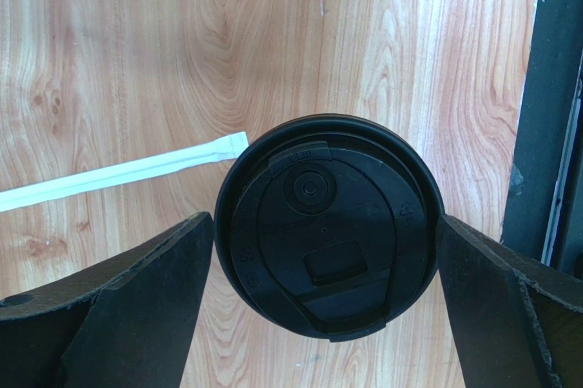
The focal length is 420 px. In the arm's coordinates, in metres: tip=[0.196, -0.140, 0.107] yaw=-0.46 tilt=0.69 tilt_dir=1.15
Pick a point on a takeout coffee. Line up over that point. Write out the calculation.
Takeout coffee: at (327, 258)
Going straight down, the gripper lands at: (325, 228)
Error right in the image ≈ 0.001 m
Error up in the image ≈ -0.011 m
Image right, in the arm's axes = (cos(yaw), sin(yaw)) = (cos(-0.46), sin(-0.46)) = (0.896, -0.444)
Image up, in the arm's axes = (-sin(yaw), cos(yaw)) = (0.444, 0.896)
Move = error right × image right + error up × image up = 0.001 × (0.896, -0.444) + (-0.011) × (0.444, 0.896) = (-0.004, -0.010) m
New position = tip + move = (0.196, -0.140) + (-0.004, -0.010) = (0.192, -0.150) m
Distance to move = √((-0.004)² + (-0.010)²) = 0.011 m
Lined up before the move (within 0.02 m)? 0.011 < 0.02, so yes
